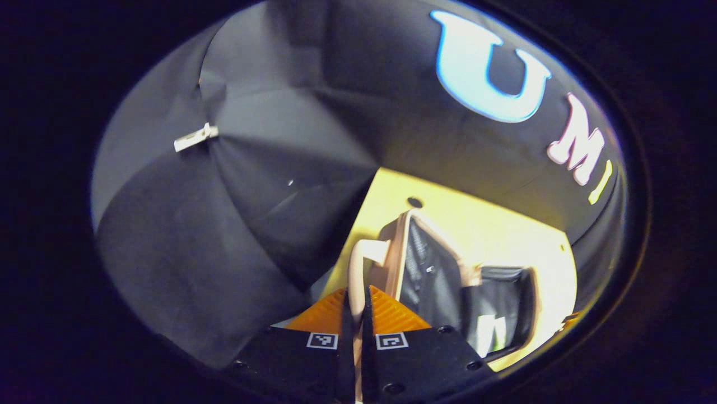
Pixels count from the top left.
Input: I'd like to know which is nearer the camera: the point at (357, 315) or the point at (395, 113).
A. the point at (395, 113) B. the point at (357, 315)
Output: B
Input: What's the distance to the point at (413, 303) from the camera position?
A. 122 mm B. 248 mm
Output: B
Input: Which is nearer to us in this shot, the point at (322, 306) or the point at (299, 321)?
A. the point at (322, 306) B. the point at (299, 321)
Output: B
